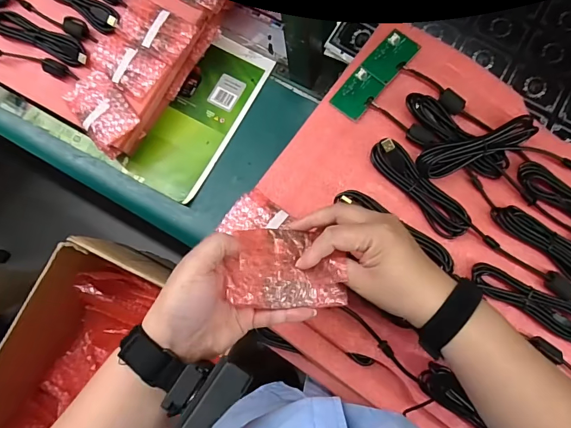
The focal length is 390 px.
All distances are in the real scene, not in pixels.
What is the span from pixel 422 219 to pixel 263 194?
0.646 ft

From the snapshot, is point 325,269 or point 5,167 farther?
point 5,167

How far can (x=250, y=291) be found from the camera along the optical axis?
1.126ft

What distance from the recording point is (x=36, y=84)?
2.034ft

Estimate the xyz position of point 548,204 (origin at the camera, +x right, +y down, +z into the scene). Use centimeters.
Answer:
(31.5, -1.1, 44.4)

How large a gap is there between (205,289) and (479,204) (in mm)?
341

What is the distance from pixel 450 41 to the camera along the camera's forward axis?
62.4 cm

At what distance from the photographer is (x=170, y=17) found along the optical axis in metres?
0.606

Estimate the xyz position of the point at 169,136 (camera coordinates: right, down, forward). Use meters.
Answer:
(-0.189, -0.127, 0.666)

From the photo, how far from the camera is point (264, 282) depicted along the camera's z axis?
349mm

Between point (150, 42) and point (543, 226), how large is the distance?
593 millimetres

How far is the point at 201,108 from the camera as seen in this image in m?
0.667

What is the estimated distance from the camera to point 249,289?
34.4 cm

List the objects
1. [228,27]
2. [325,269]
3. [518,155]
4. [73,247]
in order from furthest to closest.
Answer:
[228,27]
[73,247]
[518,155]
[325,269]

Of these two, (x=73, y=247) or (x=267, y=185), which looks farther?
(x=73, y=247)

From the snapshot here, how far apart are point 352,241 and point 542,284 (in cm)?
27.7

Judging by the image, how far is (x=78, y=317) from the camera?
0.695m

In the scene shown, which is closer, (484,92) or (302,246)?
(302,246)

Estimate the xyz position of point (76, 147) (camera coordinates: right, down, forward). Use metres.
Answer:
(-0.335, -0.107, 0.668)

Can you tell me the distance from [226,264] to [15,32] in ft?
1.799

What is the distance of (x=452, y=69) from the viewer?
47.4cm

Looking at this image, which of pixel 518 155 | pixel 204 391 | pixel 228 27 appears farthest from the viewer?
pixel 228 27

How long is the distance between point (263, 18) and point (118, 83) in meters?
0.256
